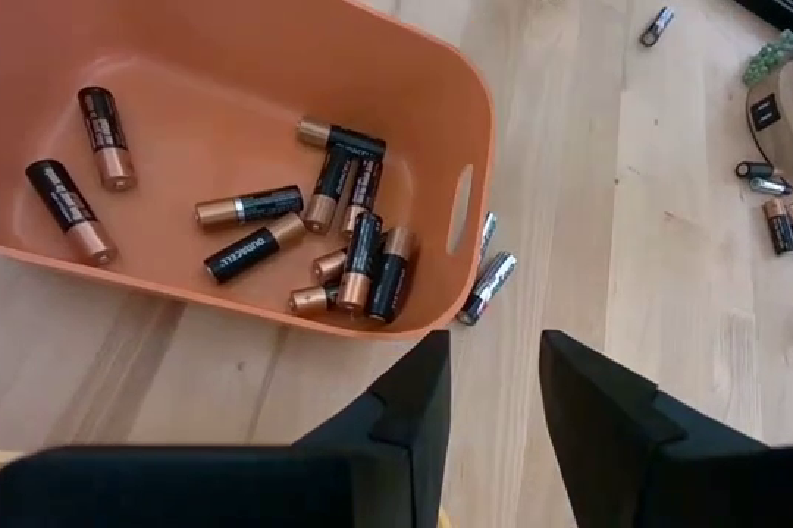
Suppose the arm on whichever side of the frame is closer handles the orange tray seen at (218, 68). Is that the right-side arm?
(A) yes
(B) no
B
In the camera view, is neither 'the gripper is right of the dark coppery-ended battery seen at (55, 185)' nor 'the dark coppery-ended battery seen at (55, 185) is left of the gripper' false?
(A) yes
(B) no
A
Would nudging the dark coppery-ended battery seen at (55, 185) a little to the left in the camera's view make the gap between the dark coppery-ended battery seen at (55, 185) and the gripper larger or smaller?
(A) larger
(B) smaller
A
